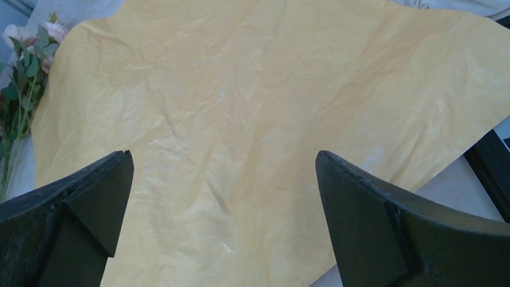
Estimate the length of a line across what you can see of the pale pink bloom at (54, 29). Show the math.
Real size: about 4.2 cm
Endpoints: (46, 22), (64, 37)
Size in pixels = sqrt((64 - 46)^2 + (37 - 22)^2) = 23 px
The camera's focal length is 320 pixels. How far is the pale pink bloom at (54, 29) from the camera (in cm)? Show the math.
Depth = focal length * real size / size in pixels = 320 * 4.2 / 23 = 58.4 cm
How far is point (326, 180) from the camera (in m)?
0.134
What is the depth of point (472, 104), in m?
0.221
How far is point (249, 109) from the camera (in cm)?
36.0
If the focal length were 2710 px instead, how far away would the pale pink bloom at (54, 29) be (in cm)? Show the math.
Depth = focal length * real size / size in pixels = 2710 * 4.2 / 23 = 494.9 cm
